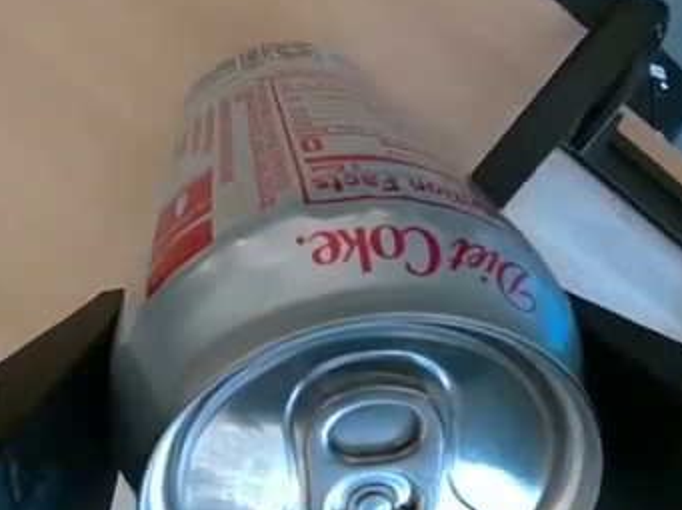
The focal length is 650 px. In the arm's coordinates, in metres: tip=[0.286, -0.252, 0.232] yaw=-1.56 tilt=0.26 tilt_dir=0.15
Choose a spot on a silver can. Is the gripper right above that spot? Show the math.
Silver can: at (357, 441)
Spot straight below the gripper: (339, 327)
Gap right in the image ≈ 0.000 m
Gap up in the image ≈ -0.005 m
Image right, in the arm's axes = (cos(yaw), sin(yaw)) = (cos(-1.56), sin(-1.56)) = (0.011, -1.000)
Image up, in the arm's axes = (-sin(yaw), cos(yaw)) = (1.000, 0.011)
Move = gap right × image right + gap up × image up = 0.000 × (0.011, -1.000) + (-0.005) × (1.000, 0.011) = (-0.005, 0.000) m
Target = tip + move = (0.286, -0.252) + (-0.005, 0.000) = (0.281, -0.252) m
Length of the move = √((-0.005)² + 0.000²) = 0.005 m
Lined up (within 0.02 m)? 0.005 < 0.02, so yes
